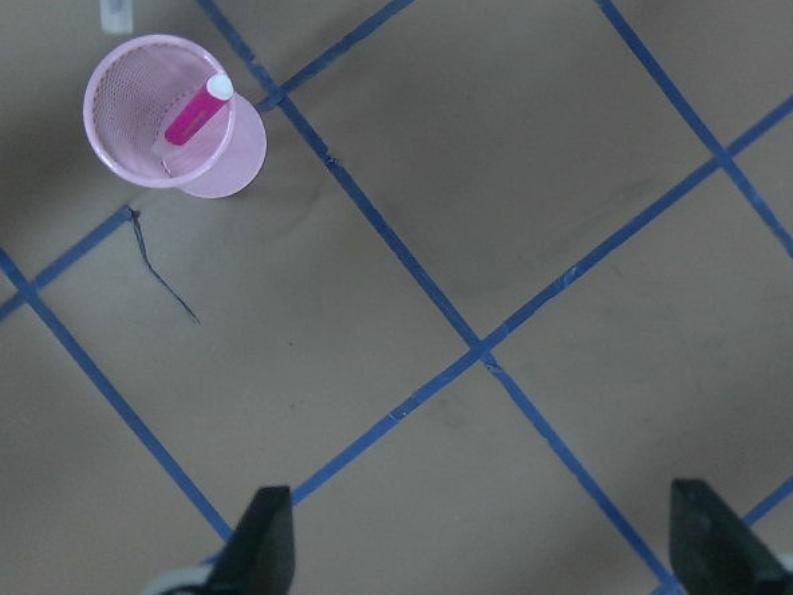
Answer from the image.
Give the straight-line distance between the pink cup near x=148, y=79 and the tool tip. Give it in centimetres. 37 cm
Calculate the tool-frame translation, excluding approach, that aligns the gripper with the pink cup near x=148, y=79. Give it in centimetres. left: 20 cm, up: 16 cm
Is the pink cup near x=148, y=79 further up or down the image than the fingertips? up
